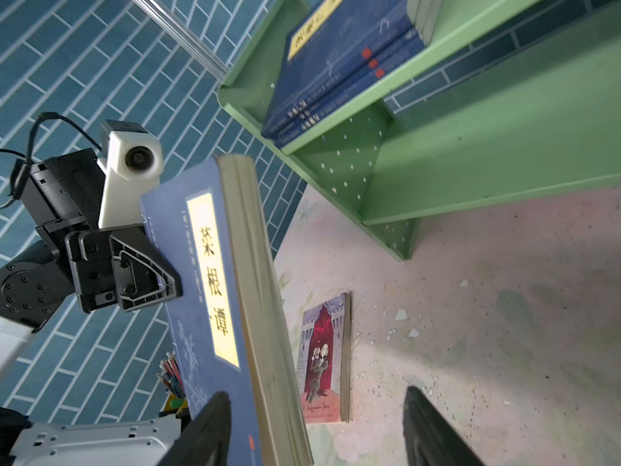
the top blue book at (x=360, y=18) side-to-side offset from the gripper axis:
Right: 40mm
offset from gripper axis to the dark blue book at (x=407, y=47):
Right: 68mm, then up: 114mm
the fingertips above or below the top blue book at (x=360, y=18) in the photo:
Below
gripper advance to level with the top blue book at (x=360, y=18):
191mm
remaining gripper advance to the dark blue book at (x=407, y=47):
162mm
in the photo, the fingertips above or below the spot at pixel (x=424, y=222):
Below
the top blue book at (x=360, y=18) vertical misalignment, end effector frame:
Up: 135mm
